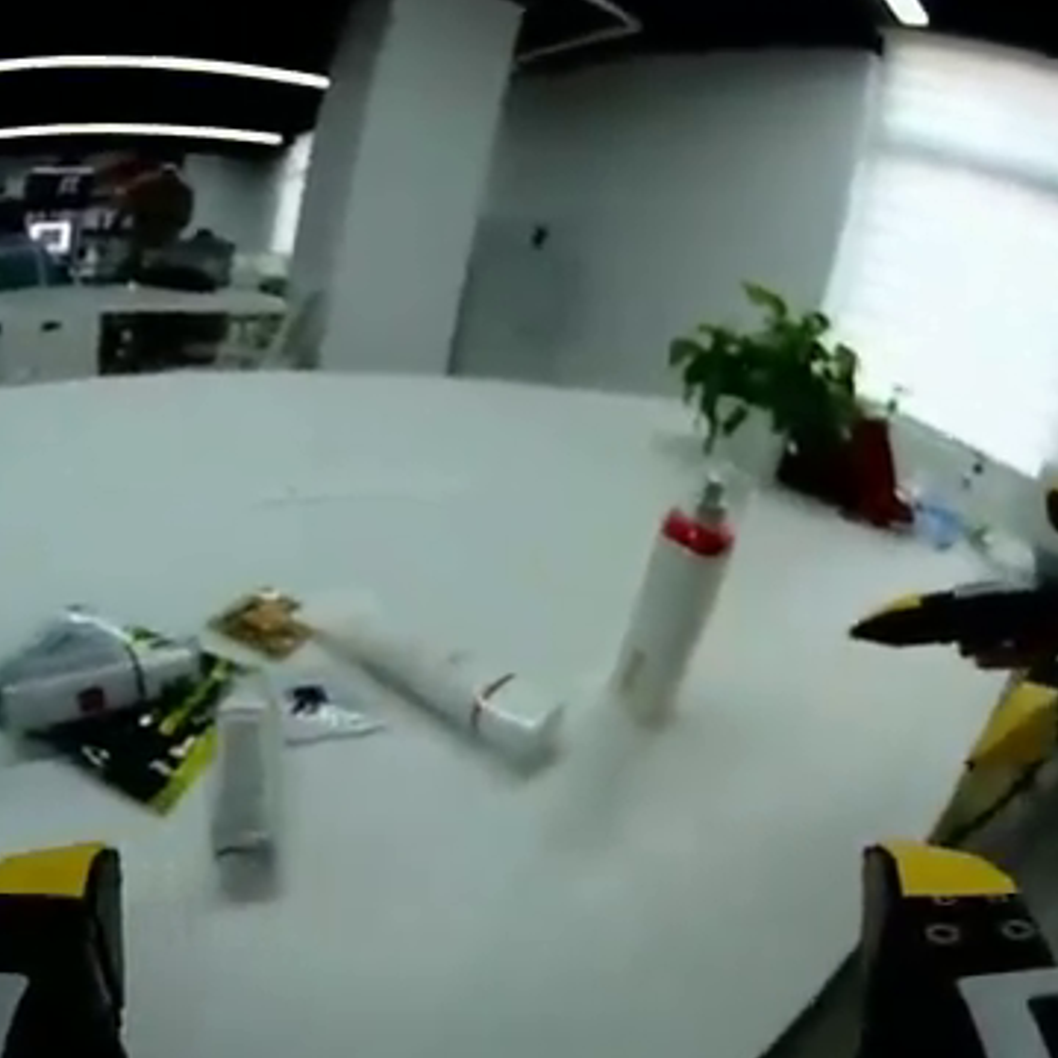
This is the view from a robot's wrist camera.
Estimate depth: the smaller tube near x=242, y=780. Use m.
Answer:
0.247 metres
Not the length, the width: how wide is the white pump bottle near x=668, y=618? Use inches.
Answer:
1.7 inches
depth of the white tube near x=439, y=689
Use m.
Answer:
0.352 metres
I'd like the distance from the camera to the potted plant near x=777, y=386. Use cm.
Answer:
96.1 centimetres
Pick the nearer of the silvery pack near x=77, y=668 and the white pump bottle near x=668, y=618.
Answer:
the silvery pack
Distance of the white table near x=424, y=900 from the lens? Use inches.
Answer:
9.7 inches
